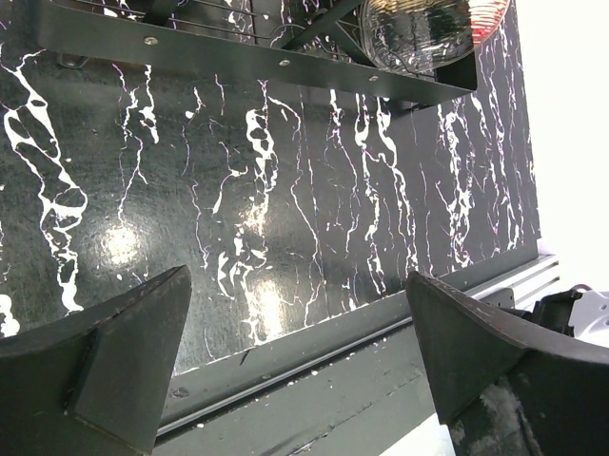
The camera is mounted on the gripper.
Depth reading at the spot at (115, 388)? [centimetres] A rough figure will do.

Approximately 9 cm.

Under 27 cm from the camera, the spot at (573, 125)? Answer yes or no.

no

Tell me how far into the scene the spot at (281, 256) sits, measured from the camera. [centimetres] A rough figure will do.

I'd estimate 33 cm.

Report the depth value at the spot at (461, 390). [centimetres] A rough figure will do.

10 cm.

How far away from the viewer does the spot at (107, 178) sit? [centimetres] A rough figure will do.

It's roughly 25 cm from the lens.

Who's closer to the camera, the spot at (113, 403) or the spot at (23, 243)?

The spot at (113, 403) is nearer.

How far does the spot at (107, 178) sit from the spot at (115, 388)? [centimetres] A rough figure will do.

roughly 20 cm

